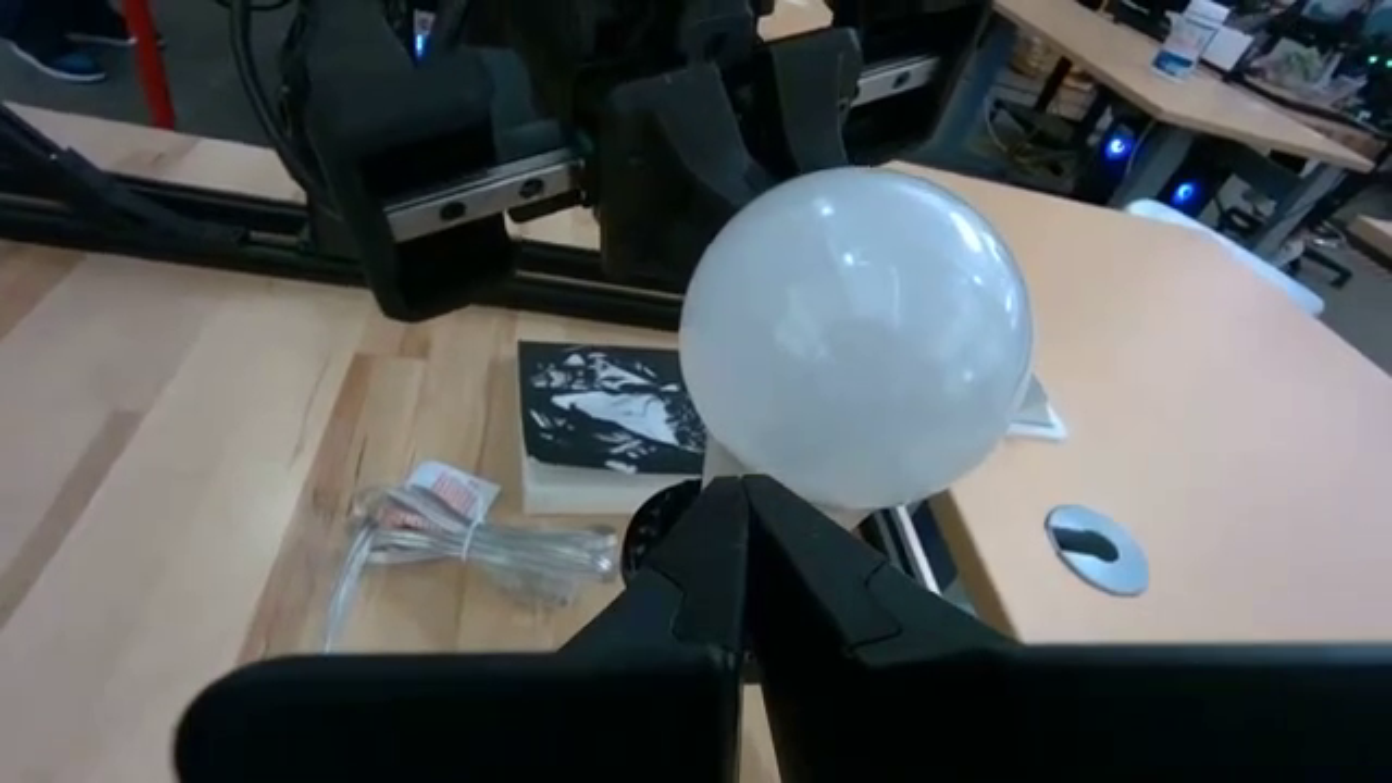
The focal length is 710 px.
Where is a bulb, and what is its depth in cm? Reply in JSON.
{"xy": [858, 333], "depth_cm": 12.4}
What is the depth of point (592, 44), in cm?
17.3
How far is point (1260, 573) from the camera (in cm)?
52.5
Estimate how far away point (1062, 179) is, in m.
3.266
